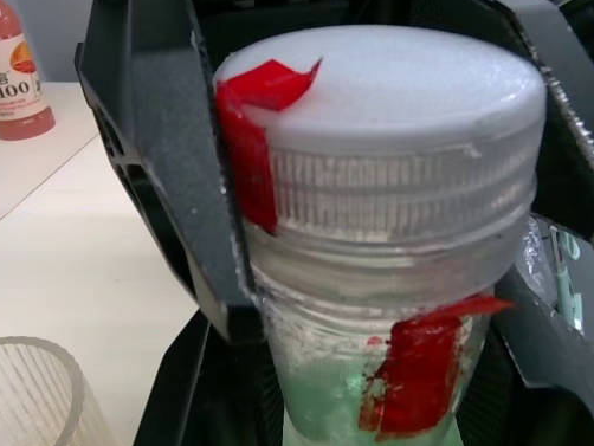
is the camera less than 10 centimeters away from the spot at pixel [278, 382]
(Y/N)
Y

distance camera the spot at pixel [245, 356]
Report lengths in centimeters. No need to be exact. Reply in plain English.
Roughly 6 centimeters from the viewpoint.

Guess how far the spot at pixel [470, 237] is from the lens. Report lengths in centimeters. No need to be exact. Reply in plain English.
The depth is 5 centimeters.

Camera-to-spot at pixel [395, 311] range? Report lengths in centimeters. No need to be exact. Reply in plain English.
Roughly 5 centimeters.

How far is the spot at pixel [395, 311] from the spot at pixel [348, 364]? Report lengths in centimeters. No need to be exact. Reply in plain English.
I'd say 1 centimeter.

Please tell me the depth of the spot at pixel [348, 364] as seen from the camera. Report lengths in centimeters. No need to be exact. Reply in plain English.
Close to 6 centimeters.

